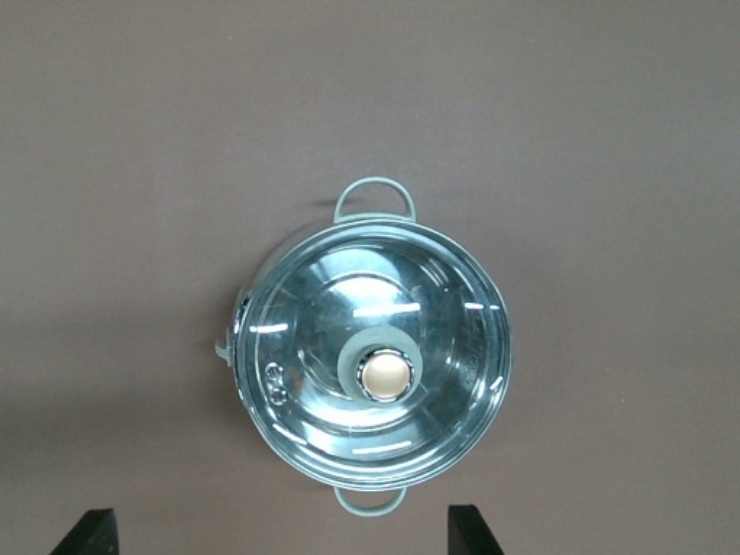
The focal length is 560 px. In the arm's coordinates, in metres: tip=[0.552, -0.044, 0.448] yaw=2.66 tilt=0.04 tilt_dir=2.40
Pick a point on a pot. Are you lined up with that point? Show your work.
Pot: at (368, 354)
Where the gripper would land: (292, 320)
Offset right in the image ≈ 0.061 m
Offset up in the image ≈ -0.010 m
Image right, in the arm's axes = (cos(yaw), sin(yaw)) = (cos(2.66), sin(2.66)) = (-0.886, 0.463)
Image up, in the arm's axes = (-sin(yaw), cos(yaw)) = (-0.463, -0.886)
Move = offset right · image right + offset up · image up = 0.061 · (-0.886, 0.463) + (-0.010) · (-0.463, -0.886) = (-0.049, 0.037) m
Target = tip + move = (0.552, -0.044) + (-0.049, 0.037) = (0.503, -0.007) m
Distance to move = √((-0.049)² + 0.037²) = 0.061 m
Lined up (within 0.02 m)? 0.061 ≥ 0.02, so no
